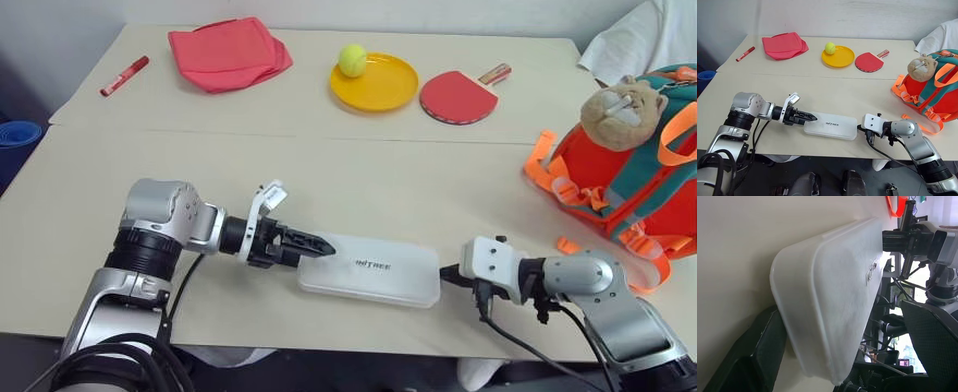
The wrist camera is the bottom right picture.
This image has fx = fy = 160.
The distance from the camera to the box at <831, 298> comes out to 74 mm.
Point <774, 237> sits 87 mm from the camera.
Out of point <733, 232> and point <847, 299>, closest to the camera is point <733, 232>.
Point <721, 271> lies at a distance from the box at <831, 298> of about 48 mm.
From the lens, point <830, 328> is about 73 mm away.
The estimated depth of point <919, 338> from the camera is 81 mm.
